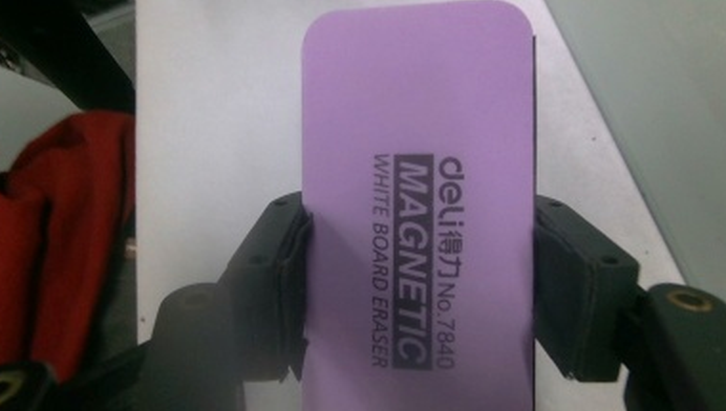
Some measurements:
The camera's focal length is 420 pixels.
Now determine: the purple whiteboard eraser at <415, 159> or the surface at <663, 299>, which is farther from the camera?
purple whiteboard eraser at <415, 159>
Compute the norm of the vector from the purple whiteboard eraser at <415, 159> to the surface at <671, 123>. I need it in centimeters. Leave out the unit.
10.1
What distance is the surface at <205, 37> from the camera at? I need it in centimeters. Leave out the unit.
20.0
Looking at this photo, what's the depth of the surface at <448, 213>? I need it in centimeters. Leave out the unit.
8.7
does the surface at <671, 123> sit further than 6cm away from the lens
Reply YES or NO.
YES
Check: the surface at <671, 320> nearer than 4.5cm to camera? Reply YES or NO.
NO
